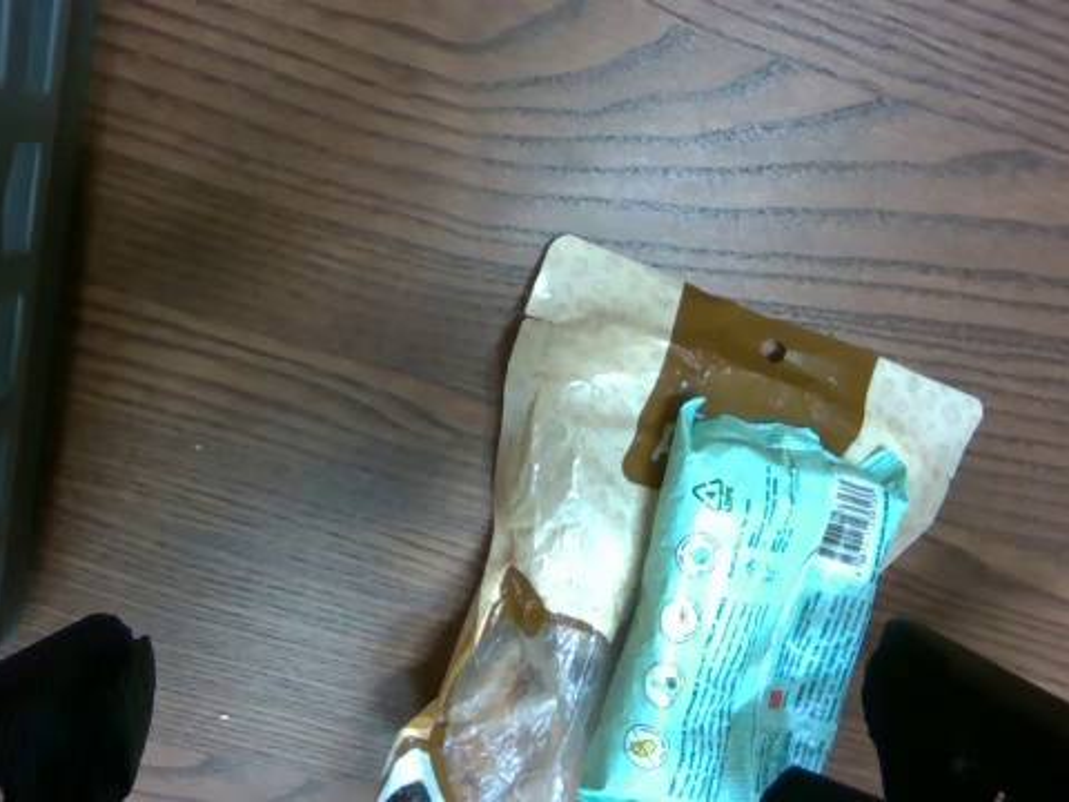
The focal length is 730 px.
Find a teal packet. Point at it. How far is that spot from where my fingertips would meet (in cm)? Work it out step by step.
Where the fingertips would meet: at (477, 659), depth: about 9.5 cm
Teal packet: at (776, 520), depth: about 20.1 cm
Ahead = object depth - fingertip depth = 20.1 - 9.5 = 10.6 cm
Right of the fingertips: about 8.2 cm
Down from the fingertips: about -0.1 cm
Total distance = sqrt(ahead^2 + right^2 + down^2) = sqrt(10.6^2 + 8.2^2 + (-0.1)^2) = 13.4 cm
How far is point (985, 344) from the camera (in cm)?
23.2
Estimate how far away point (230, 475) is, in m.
0.239
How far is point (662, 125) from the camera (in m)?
0.212
